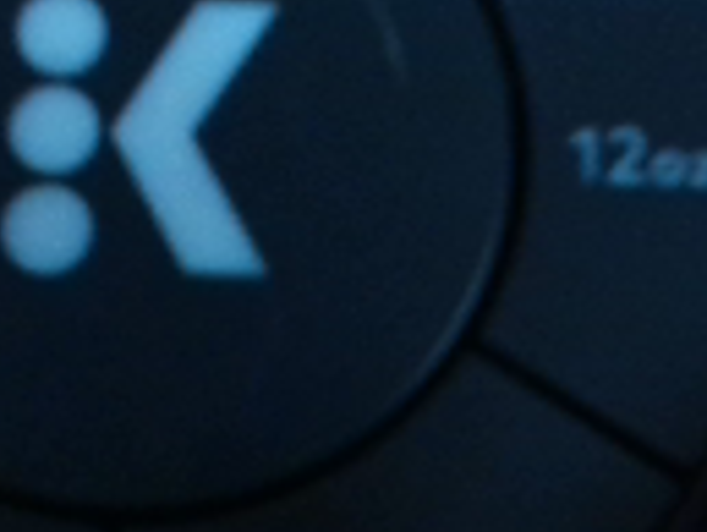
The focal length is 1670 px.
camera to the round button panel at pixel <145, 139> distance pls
3.5 inches or so.
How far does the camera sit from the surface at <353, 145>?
Close to 3.5 inches.
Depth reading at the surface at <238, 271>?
Depth: 3.4 inches.
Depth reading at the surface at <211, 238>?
Roughly 3.5 inches from the viewpoint.
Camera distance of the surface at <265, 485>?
Depth: 3.4 inches.
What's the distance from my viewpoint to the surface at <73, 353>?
I'd say 3.4 inches.
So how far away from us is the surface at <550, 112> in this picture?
About 3.5 inches.
